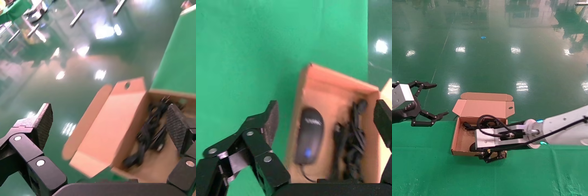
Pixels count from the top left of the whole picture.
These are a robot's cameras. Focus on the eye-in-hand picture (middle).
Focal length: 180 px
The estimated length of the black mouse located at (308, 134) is 102 mm.
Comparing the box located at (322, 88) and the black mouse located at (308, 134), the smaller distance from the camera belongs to the black mouse.
